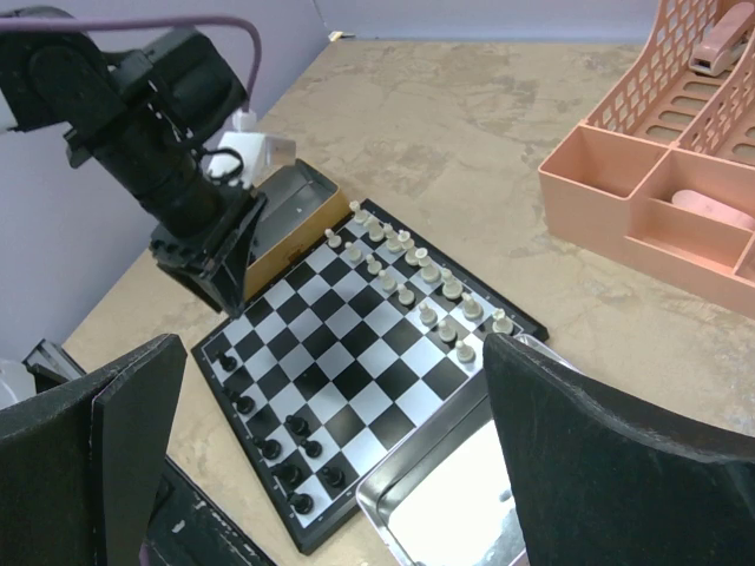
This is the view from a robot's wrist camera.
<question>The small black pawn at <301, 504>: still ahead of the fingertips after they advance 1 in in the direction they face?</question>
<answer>Yep.</answer>
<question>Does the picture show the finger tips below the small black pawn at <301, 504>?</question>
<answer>Nope.</answer>
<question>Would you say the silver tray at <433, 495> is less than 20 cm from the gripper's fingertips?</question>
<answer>Nope.</answer>
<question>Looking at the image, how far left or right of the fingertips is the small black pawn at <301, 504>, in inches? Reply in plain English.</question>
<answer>Measured left/right from the fingertips, the small black pawn at <301, 504> sits 1.2 in to the left.</answer>
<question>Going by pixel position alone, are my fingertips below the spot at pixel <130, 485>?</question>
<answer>Nope.</answer>
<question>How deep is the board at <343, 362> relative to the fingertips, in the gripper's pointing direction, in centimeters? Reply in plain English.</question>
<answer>The approach depth from the fingertips to the board at <343, 362> is about 18.2 cm.</answer>
